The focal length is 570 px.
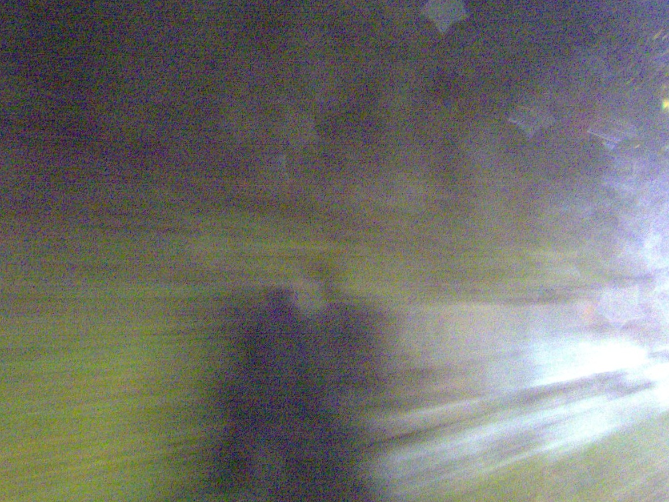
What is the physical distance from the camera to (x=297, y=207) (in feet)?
20.3

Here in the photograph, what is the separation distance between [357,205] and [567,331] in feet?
10.8

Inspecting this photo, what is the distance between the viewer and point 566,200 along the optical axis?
34.5 ft

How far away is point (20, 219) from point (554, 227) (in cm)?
756

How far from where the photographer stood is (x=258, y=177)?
627 cm

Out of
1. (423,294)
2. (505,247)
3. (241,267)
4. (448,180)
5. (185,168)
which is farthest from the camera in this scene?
(448,180)

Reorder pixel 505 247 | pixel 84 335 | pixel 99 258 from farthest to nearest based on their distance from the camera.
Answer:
pixel 505 247 → pixel 99 258 → pixel 84 335

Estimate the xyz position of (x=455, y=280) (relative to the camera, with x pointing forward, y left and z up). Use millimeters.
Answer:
(6489, -1398, -325)

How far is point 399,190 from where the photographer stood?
7478 millimetres

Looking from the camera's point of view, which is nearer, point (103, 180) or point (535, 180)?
point (103, 180)

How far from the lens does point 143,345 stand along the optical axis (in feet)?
13.1

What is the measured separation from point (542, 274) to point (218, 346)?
4.62 metres

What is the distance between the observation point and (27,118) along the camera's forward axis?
16.9ft

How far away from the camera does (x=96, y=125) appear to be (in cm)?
554

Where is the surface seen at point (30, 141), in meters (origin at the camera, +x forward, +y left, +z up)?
(4.95, 2.57, 0.89)

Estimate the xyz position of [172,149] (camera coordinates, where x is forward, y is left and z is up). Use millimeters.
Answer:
(5929, 1659, 996)

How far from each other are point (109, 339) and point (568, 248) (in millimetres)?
6836

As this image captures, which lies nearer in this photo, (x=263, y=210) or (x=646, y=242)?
(x=263, y=210)

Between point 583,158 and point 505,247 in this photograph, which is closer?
point 505,247

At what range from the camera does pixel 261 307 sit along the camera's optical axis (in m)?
4.42

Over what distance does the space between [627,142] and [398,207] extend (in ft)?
24.6

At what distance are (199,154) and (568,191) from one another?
7.61m

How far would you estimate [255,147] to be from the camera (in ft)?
20.7
